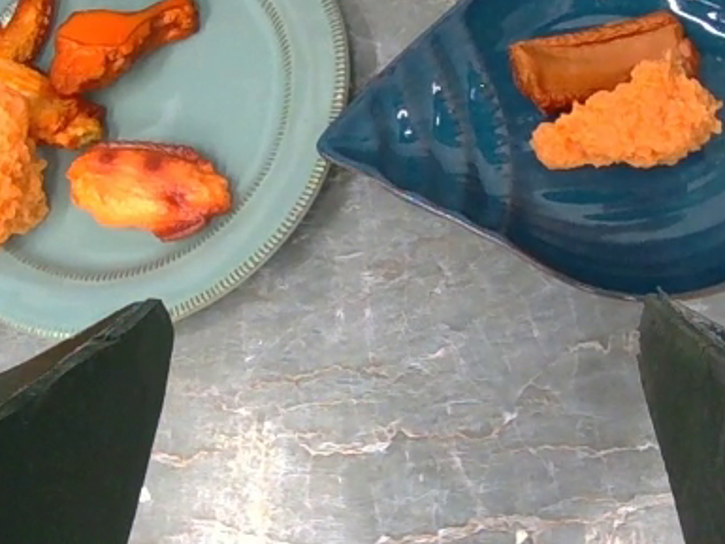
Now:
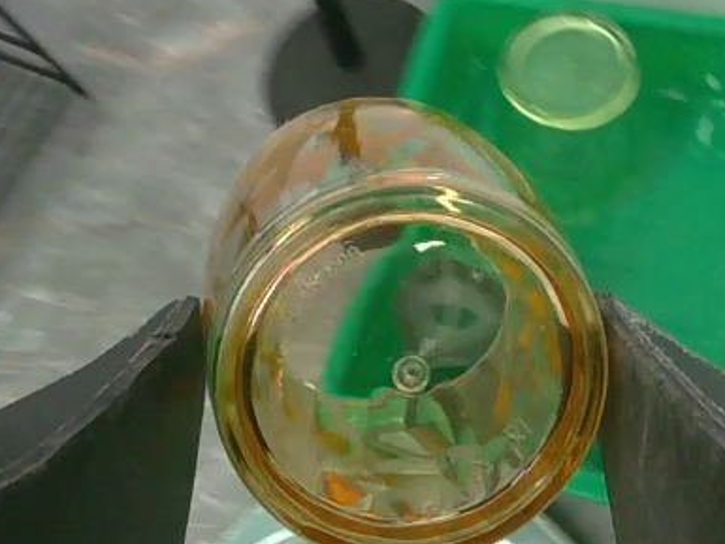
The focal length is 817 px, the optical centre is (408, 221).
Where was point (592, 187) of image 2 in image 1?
out of view
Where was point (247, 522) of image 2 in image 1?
out of view
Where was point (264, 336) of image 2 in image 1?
out of view
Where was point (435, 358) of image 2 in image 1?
out of view
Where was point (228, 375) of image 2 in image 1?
moved
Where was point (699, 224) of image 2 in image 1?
out of view
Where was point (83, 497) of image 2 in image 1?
on the gripper
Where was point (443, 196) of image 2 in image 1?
out of view
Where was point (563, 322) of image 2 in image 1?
moved
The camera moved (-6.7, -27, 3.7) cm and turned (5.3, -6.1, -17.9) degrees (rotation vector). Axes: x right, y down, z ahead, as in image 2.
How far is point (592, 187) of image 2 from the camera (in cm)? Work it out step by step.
In image 1: out of view, so can't triangulate
Depth by eye ≈ 45.0 cm
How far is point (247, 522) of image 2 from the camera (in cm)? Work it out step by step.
In image 1: out of view, so can't triangulate
Depth by eye ≈ 39.1 cm
